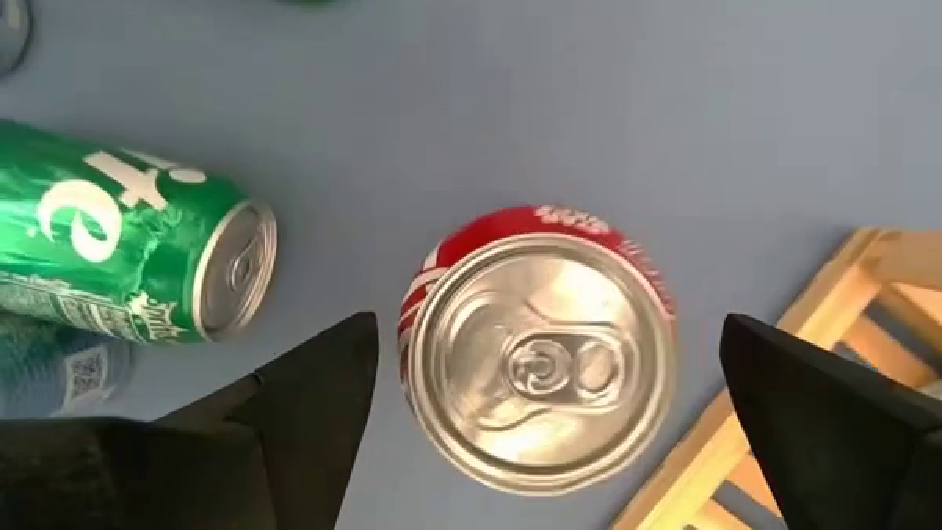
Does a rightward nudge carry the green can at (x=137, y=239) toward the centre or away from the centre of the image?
toward the centre

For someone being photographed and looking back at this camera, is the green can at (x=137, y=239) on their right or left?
right

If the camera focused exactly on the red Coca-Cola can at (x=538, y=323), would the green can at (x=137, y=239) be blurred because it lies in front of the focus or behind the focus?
behind the focus

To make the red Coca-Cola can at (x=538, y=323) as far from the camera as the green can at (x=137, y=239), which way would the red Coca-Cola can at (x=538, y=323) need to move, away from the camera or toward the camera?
away from the camera

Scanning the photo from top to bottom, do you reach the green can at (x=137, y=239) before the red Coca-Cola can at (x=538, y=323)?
yes

